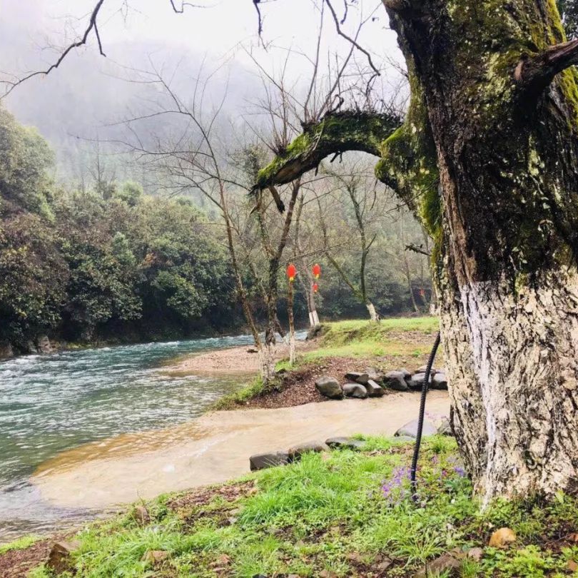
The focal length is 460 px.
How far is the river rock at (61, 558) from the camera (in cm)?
336.3
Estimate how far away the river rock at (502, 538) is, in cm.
228.5
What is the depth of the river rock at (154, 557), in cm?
312.3
